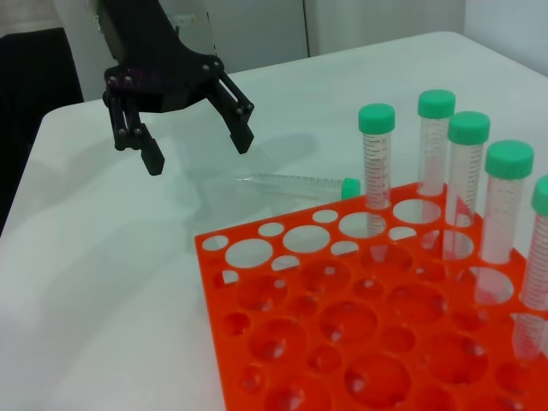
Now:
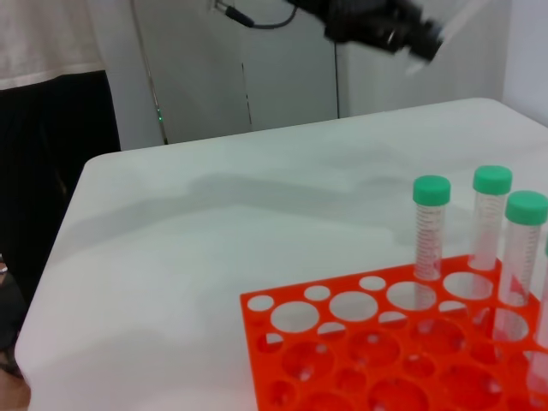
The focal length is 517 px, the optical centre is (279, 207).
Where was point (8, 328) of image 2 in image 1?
out of view
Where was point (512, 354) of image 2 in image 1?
[459, 271]
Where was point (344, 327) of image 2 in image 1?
[298, 259]
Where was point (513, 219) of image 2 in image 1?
[455, 141]
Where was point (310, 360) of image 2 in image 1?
[268, 295]
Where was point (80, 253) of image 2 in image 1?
[40, 209]
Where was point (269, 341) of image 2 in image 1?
[226, 280]
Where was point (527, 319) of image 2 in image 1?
[473, 238]
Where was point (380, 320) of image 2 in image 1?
[333, 250]
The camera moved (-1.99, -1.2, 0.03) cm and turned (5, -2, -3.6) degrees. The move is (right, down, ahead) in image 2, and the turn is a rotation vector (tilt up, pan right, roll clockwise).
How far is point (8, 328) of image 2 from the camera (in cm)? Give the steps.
Same point in image 1: out of view, so can't triangulate
Estimated depth ≈ 135.8 cm
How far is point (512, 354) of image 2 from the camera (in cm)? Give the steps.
Same point in image 1: (459, 271)
Lens distortion: small
Corrected for the turn = (459, 271) rotated by (-5, 2, 3.6) degrees = (477, 331)
Shift in x = 477 - 512 = -35 px
Pixels from centre = 477 - 279 = 198 px
Depth = (focal length · move right - pixels from centre · move ahead) / shift = (517 · (-1.99) - 198 · 0.03) / (-35) = (-1028.83 - 5.94) / (-35) = -1034.77 / (-35) = 29.6 cm
